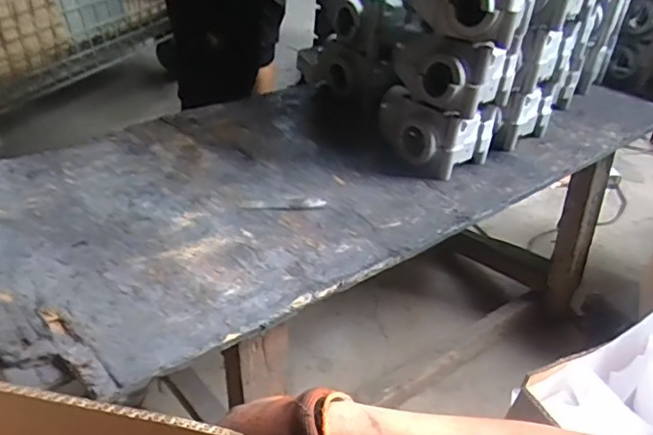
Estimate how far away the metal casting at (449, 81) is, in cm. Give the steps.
Opposite edges: (393, 66), (499, 84)
True size ≈ 13.5 cm
Apparent size = sqrt((499 - 393)^2 + (84 - 66)^2) = 108 px
Focal length ≈ 570 px
Distance from the camera = focal length * true size / apparent size = 570 * 13.5 / 108 = 71.2 cm
